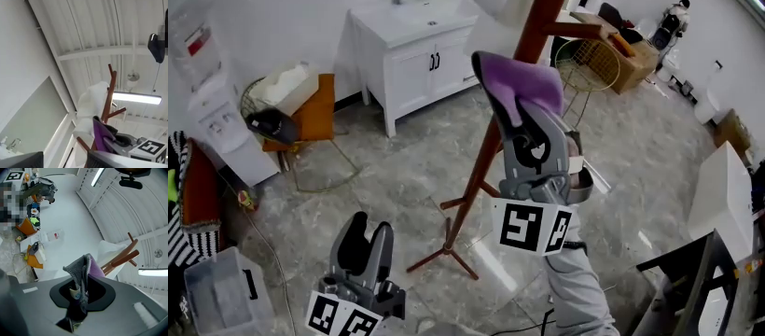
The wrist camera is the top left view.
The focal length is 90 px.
> Are the camera and the spot at pixel x=25, y=31 separated by more than 2.4 m?
[A] No [B] Yes
[A] No
> Let me know the depth of the spot at pixel x=142, y=76.
[A] 5.55 m [B] 1.79 m [C] 3.15 m
[B] 1.79 m
> How far is the spot at pixel x=95, y=63 located from the spot at pixel x=142, y=76?
[A] 0.55 m [B] 1.73 m [C] 0.97 m
[C] 0.97 m
